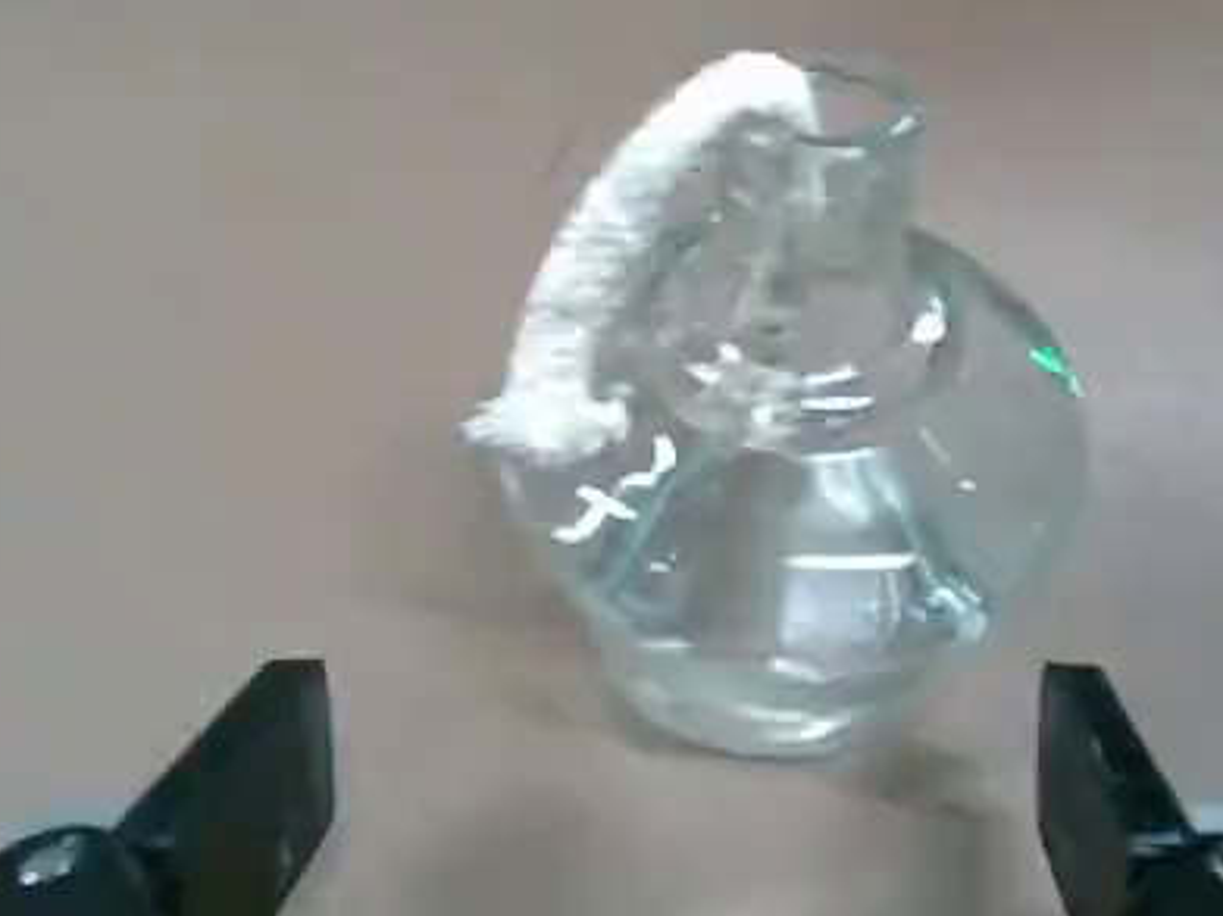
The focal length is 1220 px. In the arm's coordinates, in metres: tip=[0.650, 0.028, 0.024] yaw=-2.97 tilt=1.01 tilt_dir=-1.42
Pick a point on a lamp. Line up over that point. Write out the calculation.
Lamp: pixel (799, 526)
Where the gripper would land: (693, 754)
Gap right in the picture ≈ 0.014 m
Gap up in the picture ≈ 0.015 m
Picture right, in the arm's axes = (cos(yaw), sin(yaw)) = (cos(-2.97), sin(-2.97)) = (-0.985, -0.171)
Picture up, in the arm's axes = (-sin(yaw), cos(yaw)) = (0.171, -0.985)
Move = gap right × picture right + gap up × picture up = 0.014 × (-0.985, -0.171) + 0.015 × (0.171, -0.985) = (-0.011, -0.017) m
New position = tip + move = (0.650, 0.028) + (-0.011, -0.017) = (0.639, 0.011) m
Length of the move = √((-0.011)² + (-0.017)²) = 0.02025 m
Lined up before the move (within 0.02 m)? 0.02025 ≥ 0.02, so no
